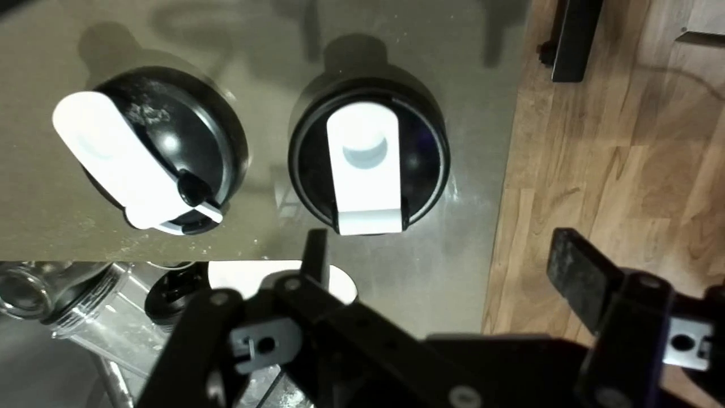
### quick check: the spot at pixel column 541, row 275 or the spot at pixel column 400, row 78 closer to cam? Answer in JSON.
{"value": "spot at pixel column 400, row 78"}

### Tell which is farther away: the spot at pixel column 660, row 186 or the spot at pixel column 41, row 115. Answer in JSON.
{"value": "spot at pixel column 660, row 186"}

### What's the z-distance of the spot at pixel column 341, row 103 from the camera? Report lengths in millimeters. Answer in JSON.
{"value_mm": 219}

### depth of the spot at pixel column 68, row 192
Report lengths in millimeters. Answer in JSON.
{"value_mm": 279}

### Give me the depth of the spot at pixel column 650, row 44. Report lengths in millimeters. Answer in JSON.
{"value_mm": 1076}

### Give the 3D distance separating the spot at pixel column 68, row 192 and the spot at pixel column 541, row 275. Report lengths in millimeters. Answer in JSON.
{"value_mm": 1388}

